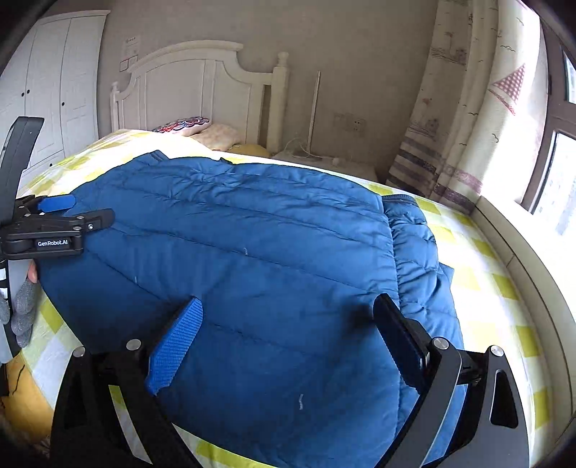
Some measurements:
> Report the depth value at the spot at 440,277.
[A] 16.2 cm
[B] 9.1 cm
A
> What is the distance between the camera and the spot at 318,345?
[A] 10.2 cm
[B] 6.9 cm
A
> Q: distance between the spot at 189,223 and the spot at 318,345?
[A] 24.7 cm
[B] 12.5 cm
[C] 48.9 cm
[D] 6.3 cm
B
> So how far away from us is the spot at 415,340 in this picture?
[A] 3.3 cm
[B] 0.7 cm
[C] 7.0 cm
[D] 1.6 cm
C
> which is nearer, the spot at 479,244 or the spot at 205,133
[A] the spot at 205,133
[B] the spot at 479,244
B
